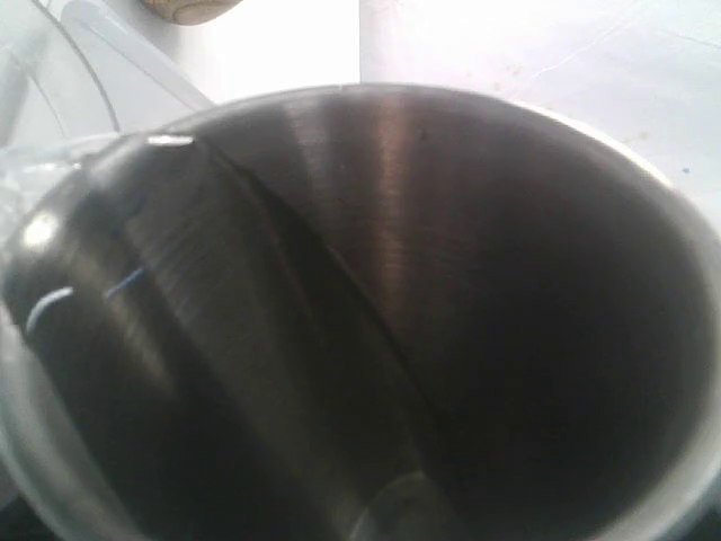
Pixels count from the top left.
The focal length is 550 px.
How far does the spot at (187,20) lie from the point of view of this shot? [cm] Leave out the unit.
44.8

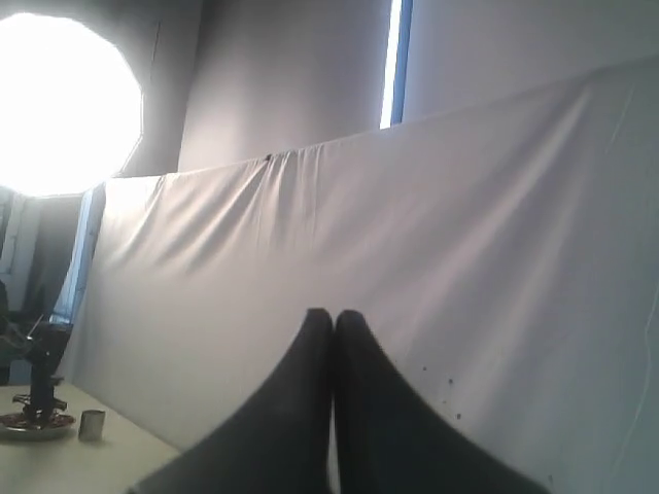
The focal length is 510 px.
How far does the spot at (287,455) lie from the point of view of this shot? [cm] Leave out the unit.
6.3

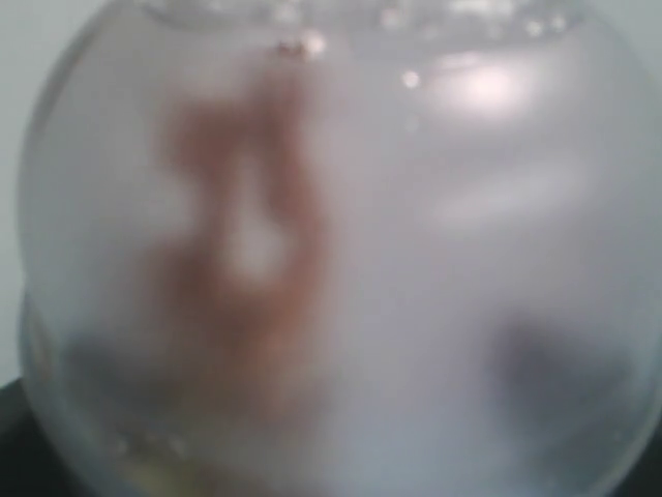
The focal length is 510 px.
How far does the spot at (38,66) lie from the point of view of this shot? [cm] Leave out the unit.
22.9

